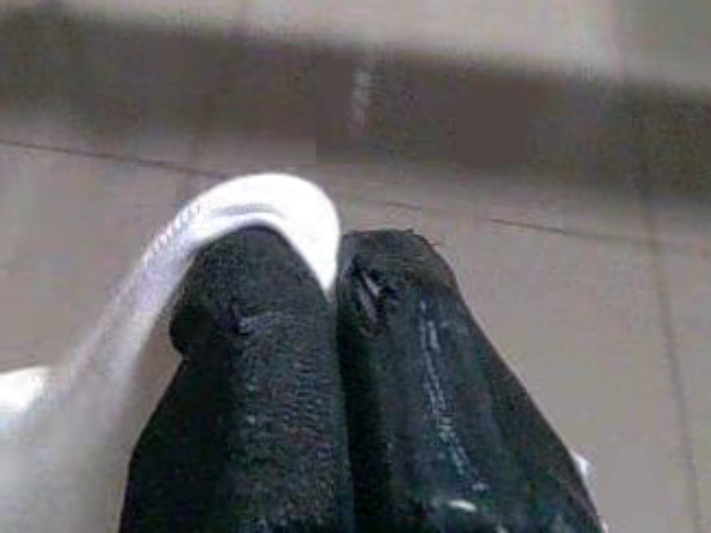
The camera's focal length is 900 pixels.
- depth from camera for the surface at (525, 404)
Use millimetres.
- 73 millimetres
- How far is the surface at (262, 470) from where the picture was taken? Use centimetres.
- 6 centimetres
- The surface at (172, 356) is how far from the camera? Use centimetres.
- 10 centimetres
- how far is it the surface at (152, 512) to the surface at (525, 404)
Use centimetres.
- 3 centimetres
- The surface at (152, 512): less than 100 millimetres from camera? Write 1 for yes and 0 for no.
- 1
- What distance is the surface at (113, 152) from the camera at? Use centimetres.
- 104 centimetres
